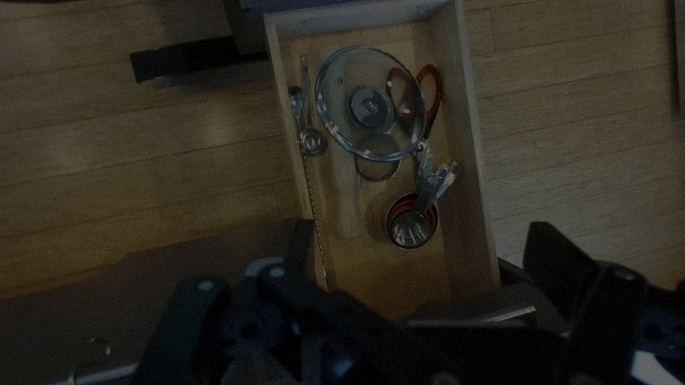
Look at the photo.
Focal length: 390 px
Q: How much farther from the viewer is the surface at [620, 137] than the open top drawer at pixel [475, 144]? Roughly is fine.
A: Roughly 70 centimetres
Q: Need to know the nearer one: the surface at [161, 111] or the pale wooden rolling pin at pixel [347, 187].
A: The pale wooden rolling pin at pixel [347, 187]
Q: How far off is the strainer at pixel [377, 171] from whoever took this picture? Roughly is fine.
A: Roughly 60 centimetres
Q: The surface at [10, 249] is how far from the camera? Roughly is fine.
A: Roughly 110 centimetres
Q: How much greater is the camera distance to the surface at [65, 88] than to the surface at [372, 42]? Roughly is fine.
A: Roughly 49 centimetres
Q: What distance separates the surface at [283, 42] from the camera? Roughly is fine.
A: Roughly 56 centimetres
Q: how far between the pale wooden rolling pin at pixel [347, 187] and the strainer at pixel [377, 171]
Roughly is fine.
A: Roughly 6 centimetres
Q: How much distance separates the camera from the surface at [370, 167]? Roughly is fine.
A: Roughly 60 centimetres
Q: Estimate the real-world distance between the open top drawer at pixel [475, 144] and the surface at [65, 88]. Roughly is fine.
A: Roughly 111 centimetres
